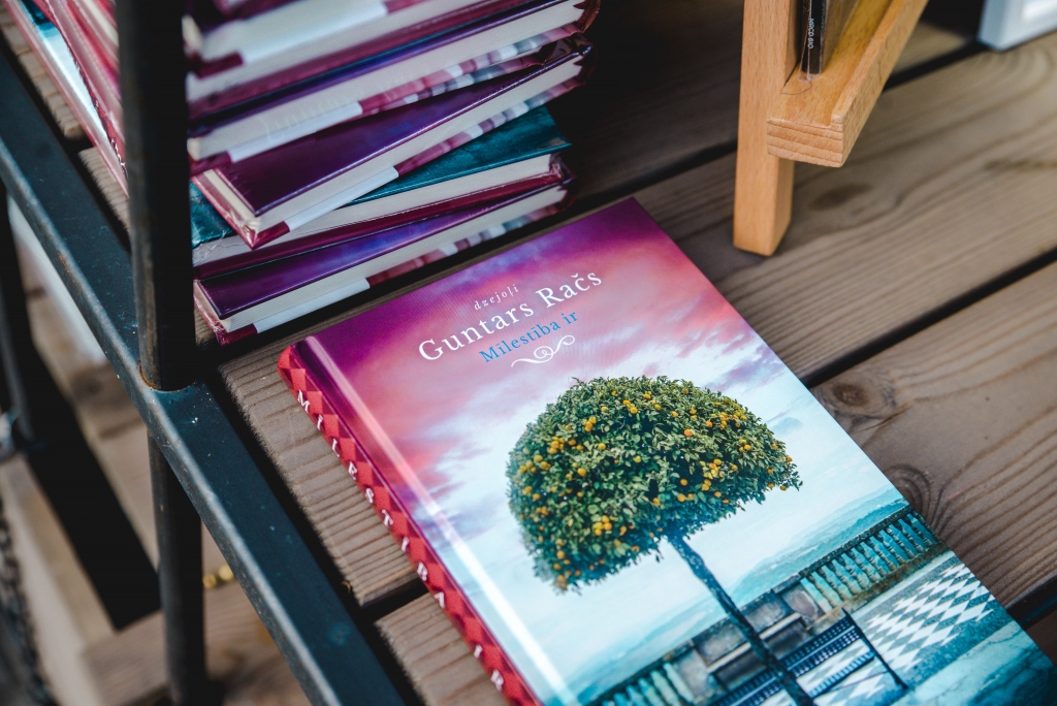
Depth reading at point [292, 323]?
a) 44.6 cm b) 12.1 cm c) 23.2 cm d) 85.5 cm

a

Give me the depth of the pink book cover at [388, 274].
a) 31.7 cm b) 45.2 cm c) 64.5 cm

b

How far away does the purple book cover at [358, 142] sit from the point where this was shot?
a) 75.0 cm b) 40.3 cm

b

